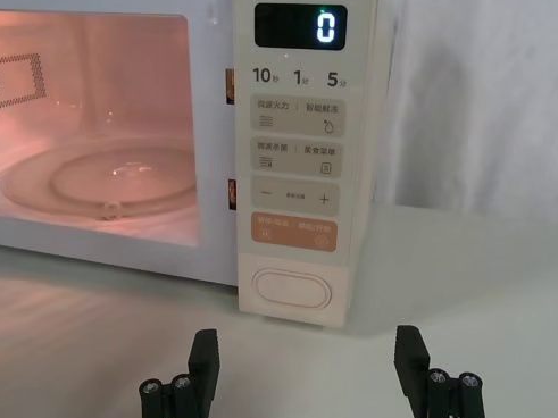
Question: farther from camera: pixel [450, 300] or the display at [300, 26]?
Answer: pixel [450, 300]

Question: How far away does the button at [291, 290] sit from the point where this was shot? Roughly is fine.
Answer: 13 in

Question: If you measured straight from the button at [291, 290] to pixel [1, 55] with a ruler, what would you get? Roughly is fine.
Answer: 17 in

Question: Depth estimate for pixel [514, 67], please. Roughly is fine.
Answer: 21 in

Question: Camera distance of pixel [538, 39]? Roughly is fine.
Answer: 20 in

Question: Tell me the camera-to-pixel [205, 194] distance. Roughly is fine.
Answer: 12 in

